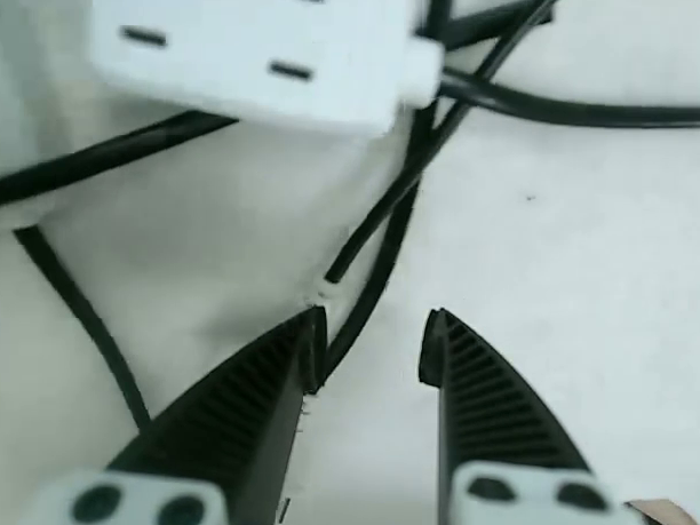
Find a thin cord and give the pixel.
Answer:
(368, 227)

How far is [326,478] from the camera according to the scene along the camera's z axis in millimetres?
190

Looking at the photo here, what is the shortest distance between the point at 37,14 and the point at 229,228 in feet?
0.188

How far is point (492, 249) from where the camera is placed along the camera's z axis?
0.441 feet

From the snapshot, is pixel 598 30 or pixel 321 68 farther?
pixel 598 30

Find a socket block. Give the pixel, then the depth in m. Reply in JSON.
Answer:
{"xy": [257, 46], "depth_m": 0.081}

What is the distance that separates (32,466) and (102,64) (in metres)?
0.160

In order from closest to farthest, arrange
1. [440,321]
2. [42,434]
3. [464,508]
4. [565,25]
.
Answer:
[464,508], [565,25], [440,321], [42,434]

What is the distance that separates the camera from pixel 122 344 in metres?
0.149

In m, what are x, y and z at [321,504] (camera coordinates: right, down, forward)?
(-0.011, 0.093, 0.201)

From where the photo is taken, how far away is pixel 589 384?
0.547 feet

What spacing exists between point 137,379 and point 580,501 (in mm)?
127

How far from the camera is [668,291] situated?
14.5 cm

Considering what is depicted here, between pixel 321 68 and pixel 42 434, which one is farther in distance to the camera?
pixel 42 434

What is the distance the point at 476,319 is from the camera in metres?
0.149

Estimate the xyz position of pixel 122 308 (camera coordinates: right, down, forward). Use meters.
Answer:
(-0.062, 0.012, 0.141)

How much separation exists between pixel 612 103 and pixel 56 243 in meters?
0.134

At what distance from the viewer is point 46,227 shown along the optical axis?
0.412 ft

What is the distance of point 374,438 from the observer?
178 mm
